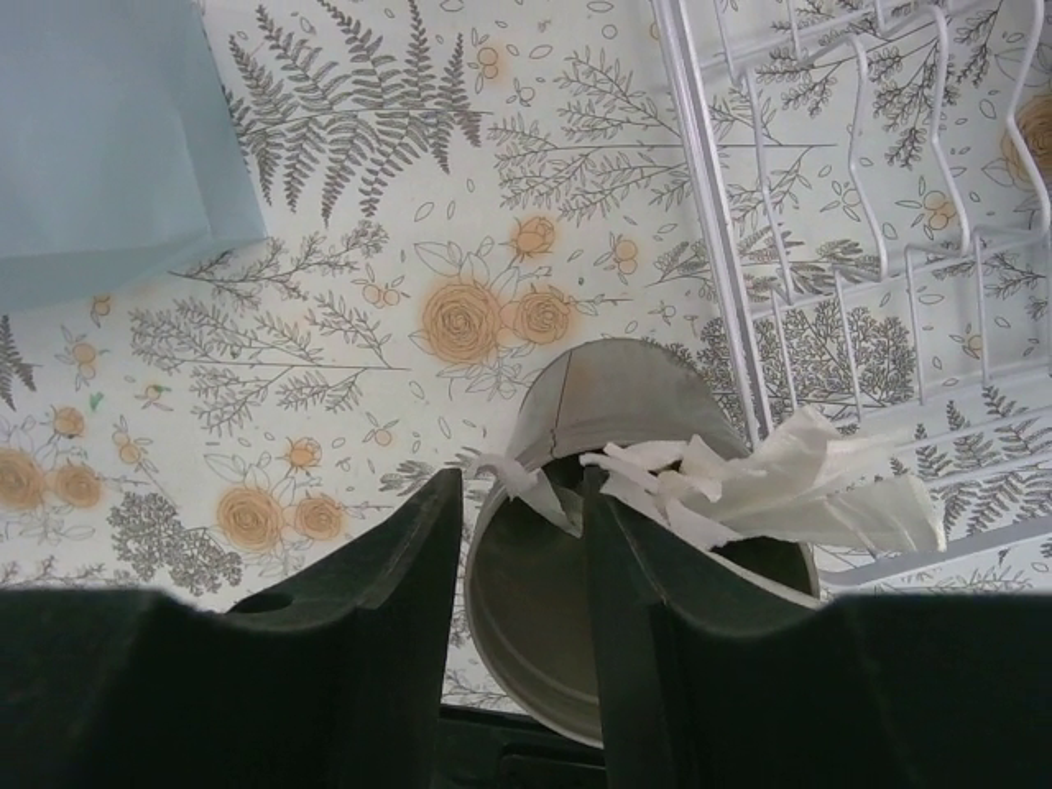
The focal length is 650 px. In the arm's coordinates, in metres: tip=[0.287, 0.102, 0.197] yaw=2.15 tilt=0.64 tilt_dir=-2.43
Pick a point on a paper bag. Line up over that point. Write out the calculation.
Paper bag: pixel (125, 184)
Going straight down, the gripper lands at: (560, 356)
Error right in the image ≈ -0.152 m
Error up in the image ≈ 0.074 m
Image right, in the arm's axes = (cos(yaw), sin(yaw)) = (cos(2.15), sin(2.15)) = (-0.547, 0.837)
Image up, in the arm's axes = (-sin(yaw), cos(yaw)) = (-0.837, -0.547)
Move = error right × image right + error up × image up = -0.152 × (-0.547, 0.837) + 0.074 × (-0.837, -0.547) = (0.021, -0.168) m
Target = tip + move = (0.287, 0.102) + (0.021, -0.168) = (0.308, -0.066) m
Length of the move = √(0.021² + (-0.168)²) = 0.169 m
Already lined up (within 0.02 m)? 0.169 ≥ 0.02, so no
